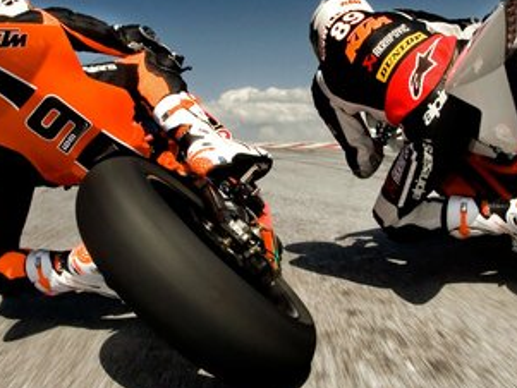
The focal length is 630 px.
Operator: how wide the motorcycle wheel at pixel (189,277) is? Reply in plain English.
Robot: The motorcycle wheel at pixel (189,277): about 0.6 ft.
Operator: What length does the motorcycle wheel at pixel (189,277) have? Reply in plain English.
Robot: I make the motorcycle wheel at pixel (189,277) about 1.8 ft.
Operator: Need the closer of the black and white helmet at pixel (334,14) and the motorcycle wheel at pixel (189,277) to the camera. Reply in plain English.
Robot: Closer: the motorcycle wheel
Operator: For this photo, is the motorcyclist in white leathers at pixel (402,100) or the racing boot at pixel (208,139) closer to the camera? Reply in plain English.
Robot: The racing boot.
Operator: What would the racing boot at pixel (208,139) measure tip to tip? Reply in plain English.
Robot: 1.1 ft.
